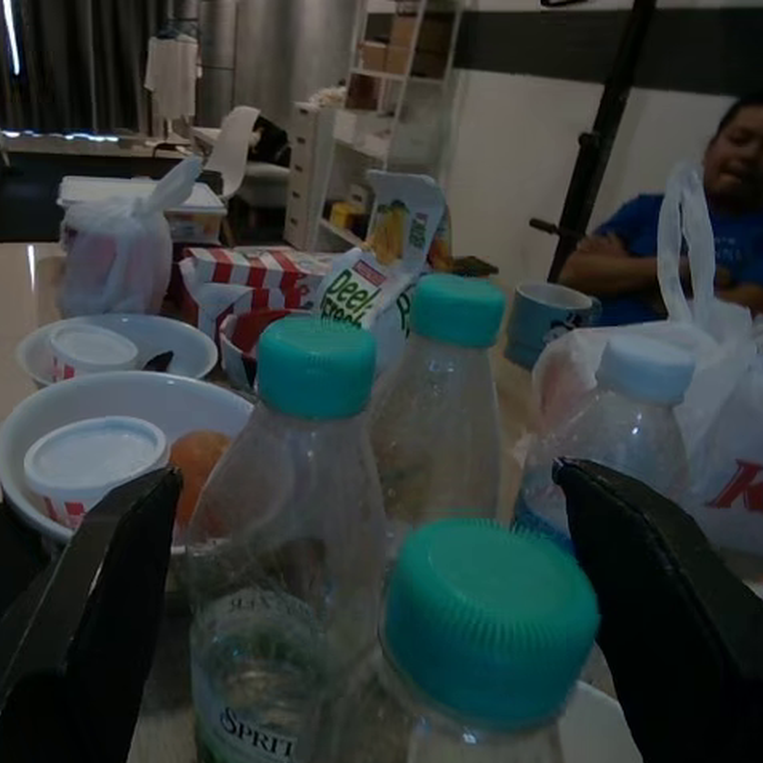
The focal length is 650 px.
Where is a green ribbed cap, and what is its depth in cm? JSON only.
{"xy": [455, 311], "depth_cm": 20.7}
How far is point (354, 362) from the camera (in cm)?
15.3
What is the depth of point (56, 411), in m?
0.378
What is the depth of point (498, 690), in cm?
8.3
